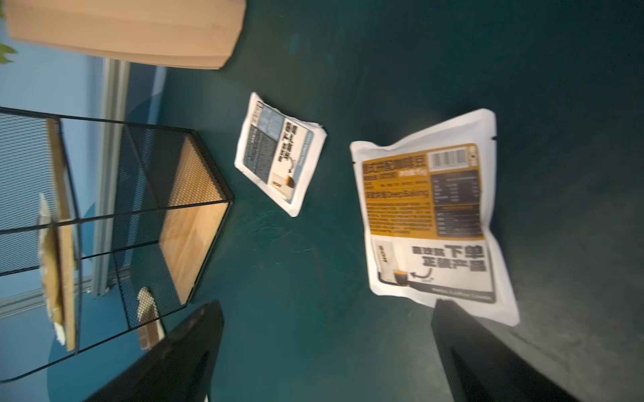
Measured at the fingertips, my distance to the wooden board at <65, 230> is 12.0 in.
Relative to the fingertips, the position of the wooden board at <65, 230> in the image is higher.
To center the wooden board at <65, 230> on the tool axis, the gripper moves 10.7 in left and 2.0 in down.
